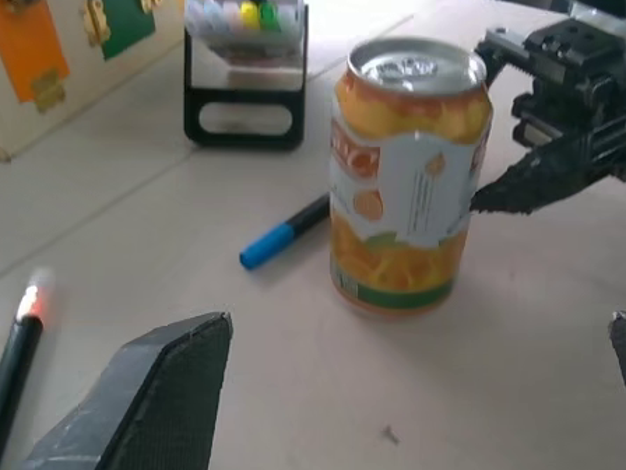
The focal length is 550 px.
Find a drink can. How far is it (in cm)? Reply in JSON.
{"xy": [414, 111], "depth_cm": 20.0}
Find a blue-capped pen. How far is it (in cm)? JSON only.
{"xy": [277, 239], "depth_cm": 28.5}
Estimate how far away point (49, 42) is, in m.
0.349
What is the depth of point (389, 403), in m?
0.221
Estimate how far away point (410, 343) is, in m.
0.247
